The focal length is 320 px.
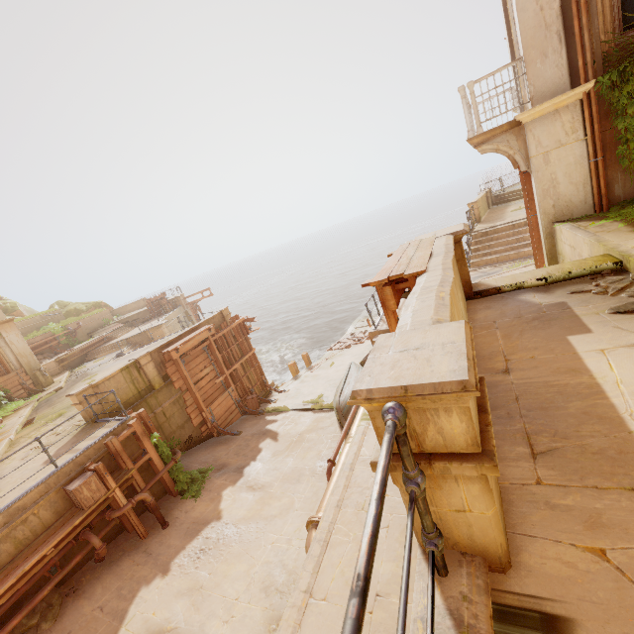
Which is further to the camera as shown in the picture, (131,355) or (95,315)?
(95,315)

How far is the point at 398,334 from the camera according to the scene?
1.91 meters

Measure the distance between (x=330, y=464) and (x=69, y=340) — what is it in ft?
93.4

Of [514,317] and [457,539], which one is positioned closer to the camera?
[457,539]

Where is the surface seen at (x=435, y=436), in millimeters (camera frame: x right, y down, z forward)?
(540, 544, 1445)

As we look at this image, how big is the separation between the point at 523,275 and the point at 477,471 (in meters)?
4.67

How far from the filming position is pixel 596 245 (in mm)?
5047

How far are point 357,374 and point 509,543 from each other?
12.4 meters

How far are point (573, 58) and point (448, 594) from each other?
902 cm

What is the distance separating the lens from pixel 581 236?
5.66 m

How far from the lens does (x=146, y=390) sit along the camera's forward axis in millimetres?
12438

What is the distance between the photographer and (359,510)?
20.6 feet

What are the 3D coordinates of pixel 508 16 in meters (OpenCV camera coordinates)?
(5.03, -7.89, 8.32)

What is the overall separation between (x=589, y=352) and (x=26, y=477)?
1219cm

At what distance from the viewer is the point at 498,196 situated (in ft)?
74.8

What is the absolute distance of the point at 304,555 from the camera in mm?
7379

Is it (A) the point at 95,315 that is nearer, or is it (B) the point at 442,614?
(B) the point at 442,614

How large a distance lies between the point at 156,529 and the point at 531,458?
1057 centimetres

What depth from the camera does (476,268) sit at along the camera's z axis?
13.8 m

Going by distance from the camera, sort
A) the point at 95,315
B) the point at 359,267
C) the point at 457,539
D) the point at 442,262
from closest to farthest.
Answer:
1. the point at 457,539
2. the point at 442,262
3. the point at 95,315
4. the point at 359,267

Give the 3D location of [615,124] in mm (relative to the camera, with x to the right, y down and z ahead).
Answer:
(5591, -3607, 5934)

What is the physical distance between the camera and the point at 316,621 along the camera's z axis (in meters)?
4.77

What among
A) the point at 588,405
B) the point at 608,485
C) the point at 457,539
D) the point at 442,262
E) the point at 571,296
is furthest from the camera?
the point at 571,296
